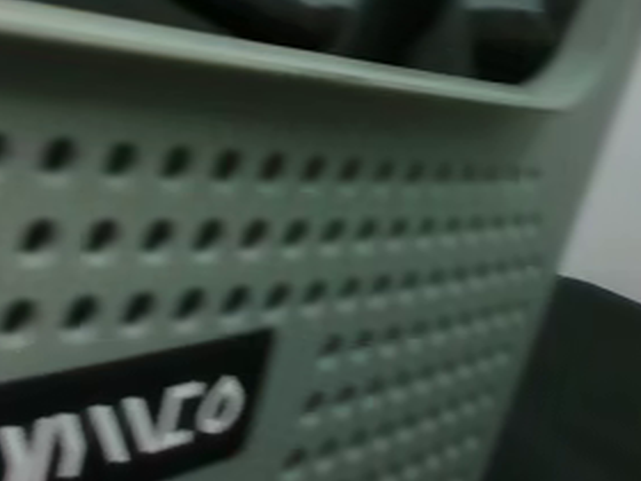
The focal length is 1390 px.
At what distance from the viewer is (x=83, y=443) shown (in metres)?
0.185

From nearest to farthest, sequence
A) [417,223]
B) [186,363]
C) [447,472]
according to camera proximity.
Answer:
1. [186,363]
2. [417,223]
3. [447,472]

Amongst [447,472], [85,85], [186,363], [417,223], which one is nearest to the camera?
[85,85]

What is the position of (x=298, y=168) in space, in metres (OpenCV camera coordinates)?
(-0.003, -0.010, 0.201)

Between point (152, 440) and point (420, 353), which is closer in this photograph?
point (152, 440)

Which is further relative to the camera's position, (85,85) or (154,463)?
(154,463)

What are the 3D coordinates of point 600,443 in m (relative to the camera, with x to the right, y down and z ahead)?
(0.121, 0.087, 0.605)

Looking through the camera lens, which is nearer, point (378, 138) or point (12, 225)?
point (12, 225)

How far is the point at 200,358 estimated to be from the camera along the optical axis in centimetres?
20.0

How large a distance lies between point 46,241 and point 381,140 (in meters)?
0.067

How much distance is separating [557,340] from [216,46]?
606 millimetres

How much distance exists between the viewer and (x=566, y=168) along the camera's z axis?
0.291 m

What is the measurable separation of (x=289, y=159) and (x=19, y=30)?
6.5cm

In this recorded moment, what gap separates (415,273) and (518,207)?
38 mm

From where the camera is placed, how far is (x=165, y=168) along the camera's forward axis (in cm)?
17.8

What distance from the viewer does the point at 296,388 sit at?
22.6cm

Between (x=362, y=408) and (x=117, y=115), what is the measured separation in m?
0.100

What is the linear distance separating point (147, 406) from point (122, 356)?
12mm

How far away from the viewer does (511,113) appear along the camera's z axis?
254 millimetres

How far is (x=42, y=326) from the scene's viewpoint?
0.560ft

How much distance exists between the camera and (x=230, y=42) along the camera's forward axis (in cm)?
17.2

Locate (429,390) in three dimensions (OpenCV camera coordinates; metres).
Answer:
(0.021, 0.029, 0.273)

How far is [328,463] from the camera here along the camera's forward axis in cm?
24.7
